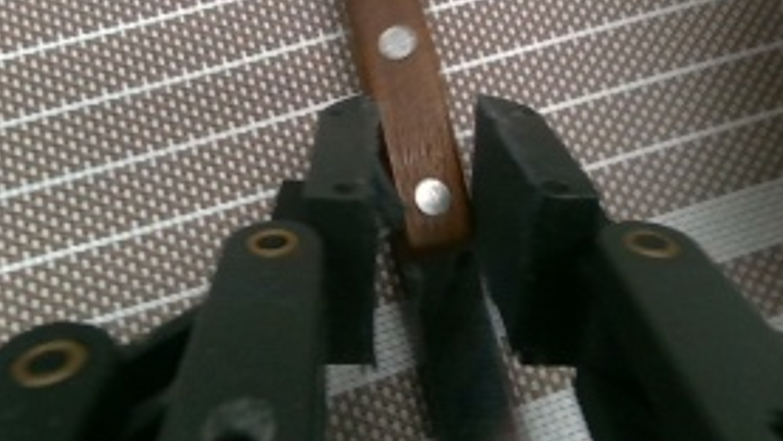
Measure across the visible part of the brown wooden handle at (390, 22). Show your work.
Actual size ≈ 1.2 cm
Edges: (351, 33), (422, 14)
Size in the image = √((422 − 351)² + (33 − 14)²) = 73 px
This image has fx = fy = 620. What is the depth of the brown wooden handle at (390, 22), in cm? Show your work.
Distance from the camera = focal length × actual size ÷ size in the image = 620 × 1.2 ÷ 73 = 10.2 cm
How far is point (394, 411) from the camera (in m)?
0.100
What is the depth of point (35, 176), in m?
0.110
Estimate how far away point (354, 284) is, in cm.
7.8
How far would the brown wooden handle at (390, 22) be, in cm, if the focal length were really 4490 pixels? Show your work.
Distance from the camera = focal length × actual size ÷ size in the image = 4490 × 1.2 ÷ 73 = 73.8 cm
